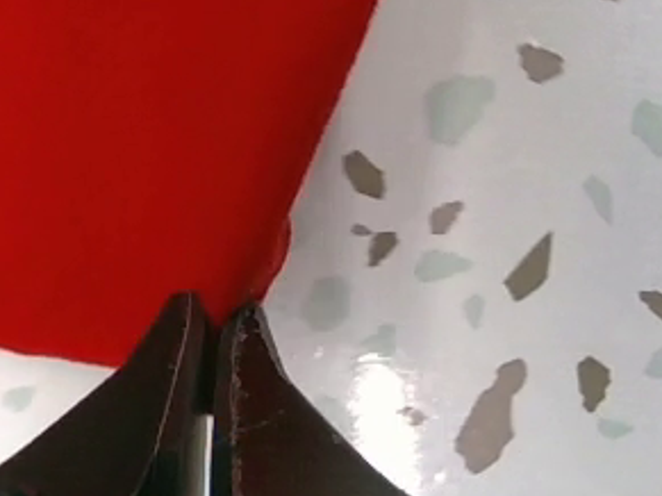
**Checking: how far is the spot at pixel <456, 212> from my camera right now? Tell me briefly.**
The distance between the lens and the spot at pixel <456, 212> is 0.226 m.

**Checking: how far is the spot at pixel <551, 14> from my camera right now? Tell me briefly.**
The distance between the lens and the spot at pixel <551, 14> is 0.215 m.

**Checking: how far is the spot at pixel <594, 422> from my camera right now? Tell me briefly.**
The distance between the lens and the spot at pixel <594, 422> is 0.227 m.

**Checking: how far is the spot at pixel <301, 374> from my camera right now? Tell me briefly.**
The distance between the lens and the spot at pixel <301, 374> is 0.239 m.

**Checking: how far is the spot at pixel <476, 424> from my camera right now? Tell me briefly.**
The distance between the lens and the spot at pixel <476, 424> is 0.232 m.

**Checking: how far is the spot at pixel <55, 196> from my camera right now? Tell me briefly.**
The distance between the lens and the spot at pixel <55, 196> is 0.230 m.

